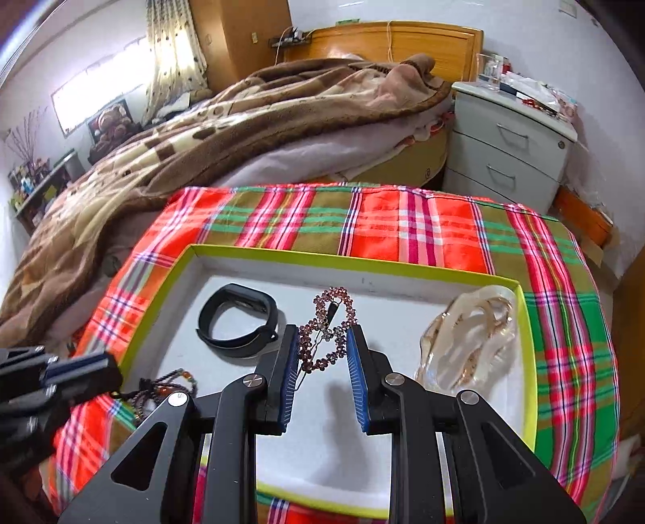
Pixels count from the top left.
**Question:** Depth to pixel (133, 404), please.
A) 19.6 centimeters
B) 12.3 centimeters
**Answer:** B

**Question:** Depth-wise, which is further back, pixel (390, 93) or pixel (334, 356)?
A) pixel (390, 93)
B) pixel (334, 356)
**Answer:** A

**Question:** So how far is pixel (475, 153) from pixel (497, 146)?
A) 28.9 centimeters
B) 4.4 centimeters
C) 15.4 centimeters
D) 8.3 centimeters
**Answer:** D

